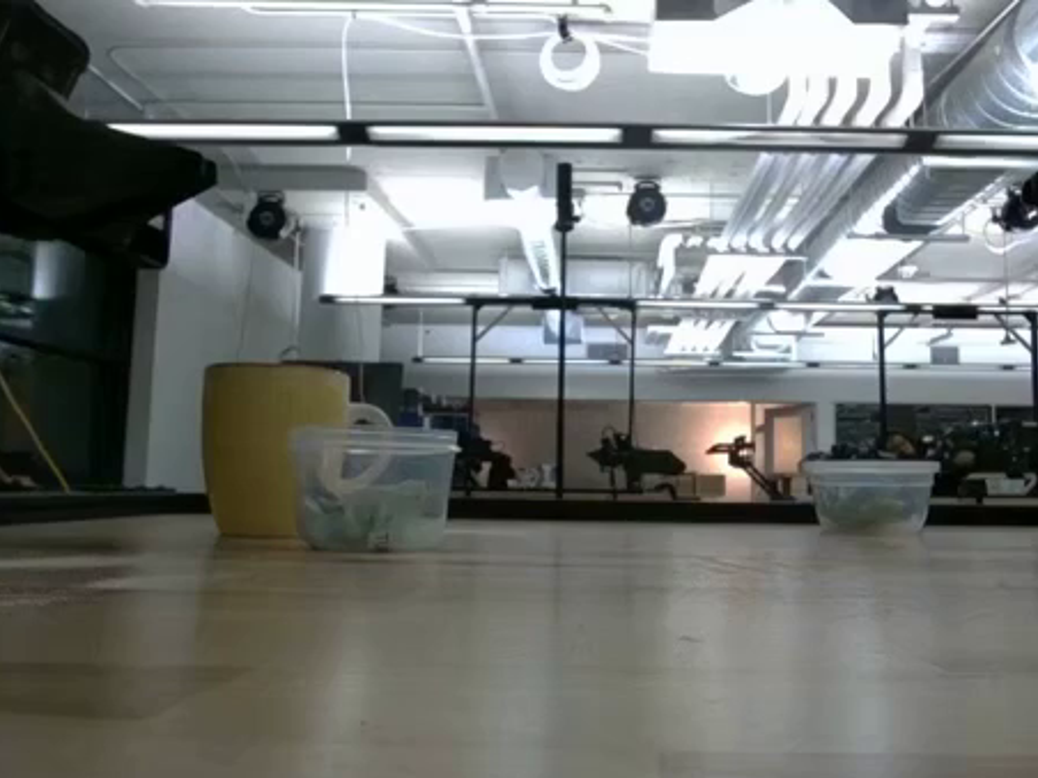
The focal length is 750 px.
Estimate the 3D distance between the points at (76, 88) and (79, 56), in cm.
2.2
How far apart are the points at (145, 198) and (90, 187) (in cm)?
3.6
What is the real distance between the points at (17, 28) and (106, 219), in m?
0.094
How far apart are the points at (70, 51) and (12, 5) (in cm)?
4.0
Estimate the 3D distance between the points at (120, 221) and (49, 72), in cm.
8.7
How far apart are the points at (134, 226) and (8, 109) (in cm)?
7.4
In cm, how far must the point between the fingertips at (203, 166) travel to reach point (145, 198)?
4.0
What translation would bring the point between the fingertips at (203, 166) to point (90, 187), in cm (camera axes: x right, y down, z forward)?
-4.0, 1.7, -2.3
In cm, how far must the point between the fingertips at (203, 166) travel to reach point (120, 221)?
5.7
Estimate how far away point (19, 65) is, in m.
0.369
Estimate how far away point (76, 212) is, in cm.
38.8
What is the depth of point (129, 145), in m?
0.348
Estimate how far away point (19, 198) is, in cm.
33.5
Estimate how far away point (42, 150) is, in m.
0.346
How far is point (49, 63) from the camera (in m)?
0.383
